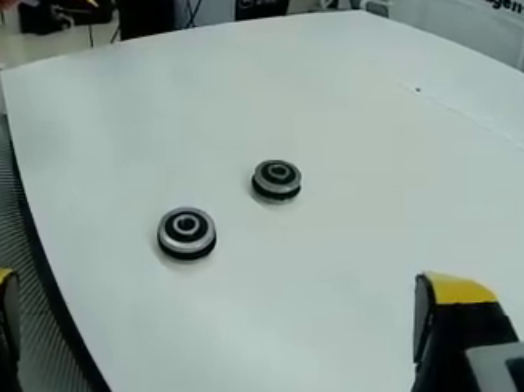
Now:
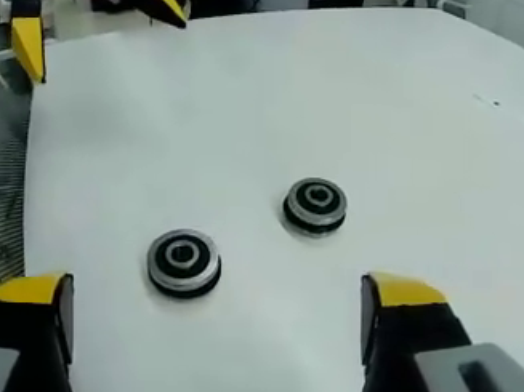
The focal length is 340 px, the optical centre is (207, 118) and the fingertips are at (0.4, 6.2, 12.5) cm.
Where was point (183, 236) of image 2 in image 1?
[185, 211]
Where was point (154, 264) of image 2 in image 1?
[164, 234]
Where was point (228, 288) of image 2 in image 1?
[223, 249]
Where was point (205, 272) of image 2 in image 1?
[206, 237]
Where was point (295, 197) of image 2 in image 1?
[260, 174]
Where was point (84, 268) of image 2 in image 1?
[96, 246]
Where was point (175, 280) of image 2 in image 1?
[183, 245]
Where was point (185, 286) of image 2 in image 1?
[191, 249]
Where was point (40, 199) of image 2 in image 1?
[44, 200]
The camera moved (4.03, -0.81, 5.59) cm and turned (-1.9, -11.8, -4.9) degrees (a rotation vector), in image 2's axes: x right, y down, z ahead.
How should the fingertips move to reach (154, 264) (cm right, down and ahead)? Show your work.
Match in image 1: (164, 234)
Lens distortion: large, but it mostly cancels out here
Without the rotation = (164, 234) rotated by (1.9, 11.8, 4.9) degrees = (225, 220)
Shift in x = 225 - 154 = 71 px
Pixels from centre = 225 - 207 = 18 px
Depth = (focal length × move right - pixels from centre × move ahead) / shift = (340 × 4.03 - 18 × 5.59) / 71 = (1370.2 - 100.62) / 71 = 1269.58 / 71 = 17.9 cm
Right of the camera ≈ -3.0 cm
Down from the camera ≈ 8.3 cm
From the fingertips = (right, down, depth) - fingertips = (-3.0, 8.3, 17.9) - (0.4, 6.2, 12.5) = (-3.4, 2.1, 5.4) cm
Would the fingertips close on that exact spot? no
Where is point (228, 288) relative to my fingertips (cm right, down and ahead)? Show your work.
Match in image 1: (223, 249)
Lens distortion: large, but it mostly cancels out here
Without the rotation = (223, 249) rotated by (1.9, 11.8, 4.9) degrees = (283, 244)
Shift in x = 283 - 228 = 55 px
Pixels from centre = 283 - 207 = 76 px
Depth = (focal length × move right - pixels from centre × move ahead) / shift = (340 × 4.03 - 76 × 5.59) / 55 = (1370.2 - 424.84) / 55 = 945.36 / 55 = 17.2 cm
Right of the camera ≈ 1.2 cm
Down from the camera ≈ 9.5 cm
From the fingertips = (right, down, depth) - fingertips = (1.2, 9.5, 17.2) - (0.4, 6.2, 12.5) = (0.8, 3.3, 4.7) cm
Would the fingertips close on that exact spot? no
